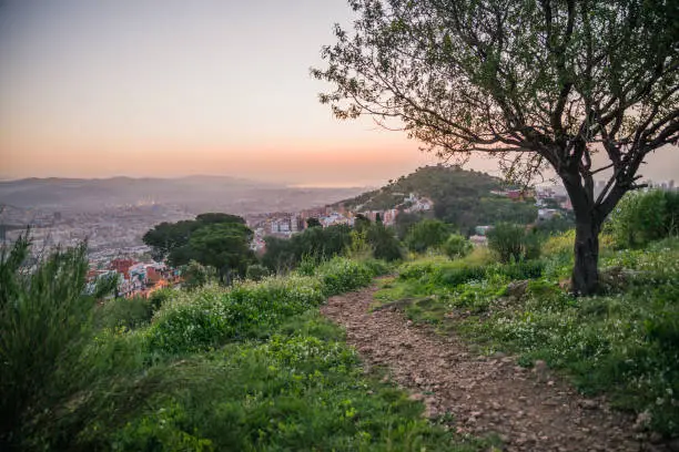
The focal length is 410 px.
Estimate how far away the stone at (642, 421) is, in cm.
385.7
